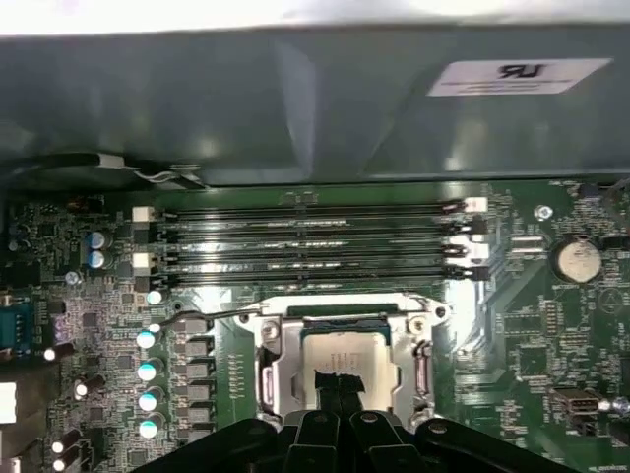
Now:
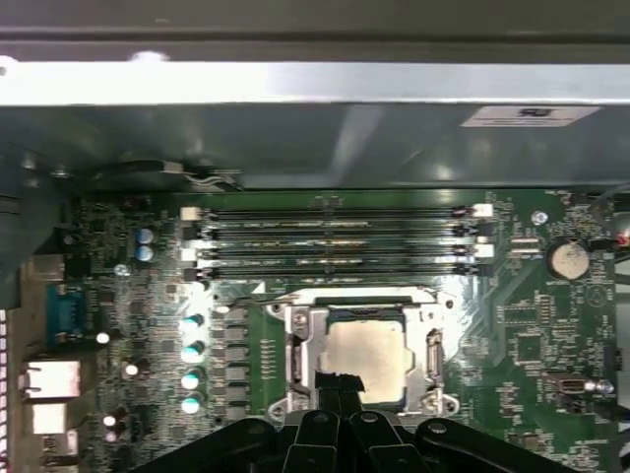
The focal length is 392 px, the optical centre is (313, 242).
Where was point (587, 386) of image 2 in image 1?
[601, 406]
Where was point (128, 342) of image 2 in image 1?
[81, 358]
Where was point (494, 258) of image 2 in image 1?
[491, 259]
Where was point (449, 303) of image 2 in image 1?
[440, 310]
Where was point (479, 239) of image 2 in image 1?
[474, 238]
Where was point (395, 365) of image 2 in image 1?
[378, 382]
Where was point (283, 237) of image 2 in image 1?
[251, 239]
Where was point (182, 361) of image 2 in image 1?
[140, 378]
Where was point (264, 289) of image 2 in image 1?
[230, 297]
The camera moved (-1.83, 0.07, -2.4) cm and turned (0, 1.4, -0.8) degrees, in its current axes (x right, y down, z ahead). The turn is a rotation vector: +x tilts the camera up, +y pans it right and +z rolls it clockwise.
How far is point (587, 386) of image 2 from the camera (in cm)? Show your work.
Match in image 1: (601, 406)
Lens distortion: small
Corrected for the turn = (601, 406) rotated by (0, -1.4, 0.8) degrees = (584, 407)
Parallax in y = 407 - 386 = 21 px
Pixels from centre = 407 - 242 = 165 px
Depth = (focal length · move down - pixels from centre · move ahead) / parallax = (392 · 0.07 - 165 · (-2.4)) / 21 = (27.44 - (-396)) / 21 = 423.44 / 21 = 20.2 cm
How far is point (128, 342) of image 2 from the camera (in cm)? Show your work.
Match in image 1: (81, 358)
Lens distortion: small
Corrected for the turn = (81, 358) rotated by (0, -1.4, 0.8) degrees = (66, 356)
Parallax in x = 66 - 128 = -62 px
Pixels from centre = 66 - 313 = -247 px
Depth = (focal length · move right - pixels from centre · move ahead) / parallax = (392 · (-1.83) - (-247) · (-2.4)) / (-62) = (-717.36 - 592.8) / (-62) = -1310.16 / (-62) = 21.1 cm
